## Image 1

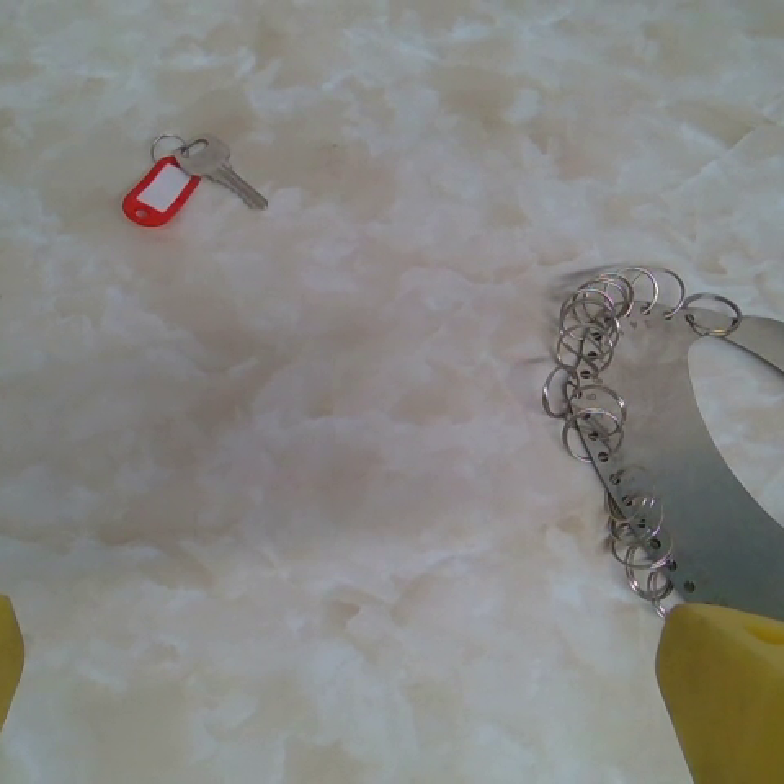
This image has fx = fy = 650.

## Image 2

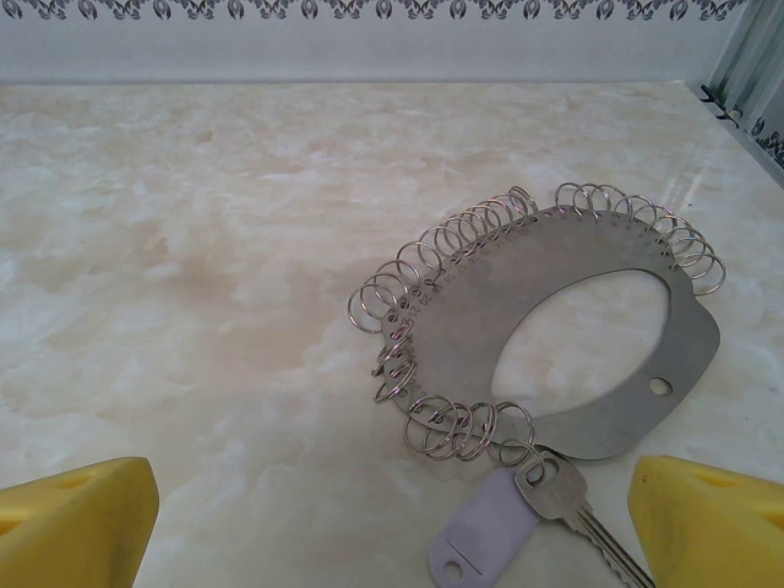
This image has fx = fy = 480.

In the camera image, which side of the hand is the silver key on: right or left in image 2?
Right.

